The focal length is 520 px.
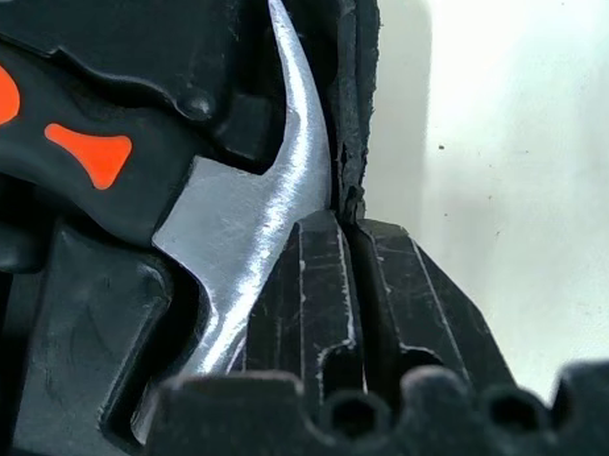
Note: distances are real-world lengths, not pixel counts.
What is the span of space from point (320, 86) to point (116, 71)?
0.173 feet

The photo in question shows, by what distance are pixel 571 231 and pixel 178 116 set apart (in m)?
0.10

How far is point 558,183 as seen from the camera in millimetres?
126

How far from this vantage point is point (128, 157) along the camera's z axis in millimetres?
125

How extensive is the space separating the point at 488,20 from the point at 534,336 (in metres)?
0.08

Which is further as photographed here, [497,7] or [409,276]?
[497,7]

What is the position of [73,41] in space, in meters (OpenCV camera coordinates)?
(-0.060, -0.049, 0.134)

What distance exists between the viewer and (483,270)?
0.412ft

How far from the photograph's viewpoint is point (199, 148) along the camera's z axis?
0.423ft

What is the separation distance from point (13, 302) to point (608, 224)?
0.494 ft

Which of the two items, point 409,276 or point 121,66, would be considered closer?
point 409,276

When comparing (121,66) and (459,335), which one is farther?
(121,66)

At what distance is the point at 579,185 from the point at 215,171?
8.8 centimetres

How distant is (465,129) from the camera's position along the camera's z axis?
13.2cm

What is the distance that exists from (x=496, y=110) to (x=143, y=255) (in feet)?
0.31

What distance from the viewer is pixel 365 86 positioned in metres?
0.12

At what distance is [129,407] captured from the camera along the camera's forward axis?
0.12m

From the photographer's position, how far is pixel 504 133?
0.429 ft

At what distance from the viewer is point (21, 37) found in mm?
135

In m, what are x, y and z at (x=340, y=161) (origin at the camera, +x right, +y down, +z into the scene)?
(0.009, -0.016, 0.123)

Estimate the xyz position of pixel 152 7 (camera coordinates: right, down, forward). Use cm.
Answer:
(-4.1, -5.9, 13.8)
